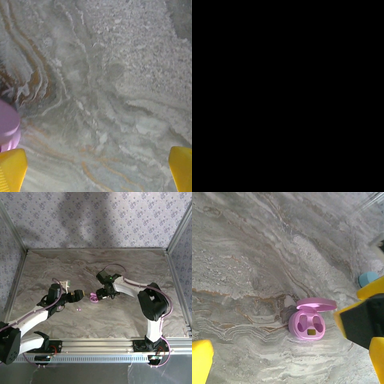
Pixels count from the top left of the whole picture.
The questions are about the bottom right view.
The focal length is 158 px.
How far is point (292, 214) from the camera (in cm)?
30.0
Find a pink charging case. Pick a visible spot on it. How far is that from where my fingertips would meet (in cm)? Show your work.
Where the fingertips would meet: at (290, 347), depth ≈ 9.3 cm
Pink charging case: at (309, 325), depth ≈ 21.6 cm
Forward = object depth - fingertip depth = 21.6 - 9.3 = 12.3 cm
Right of the fingertips ≈ 2.8 cm
Down from the fingertips ≈ 1.7 cm
Straight-line distance = √(forward² + right² + down²) = √(12.3² + 2.8² + 1.7²) = 12.7 cm
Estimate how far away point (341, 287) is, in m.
0.319
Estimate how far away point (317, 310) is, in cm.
23.5
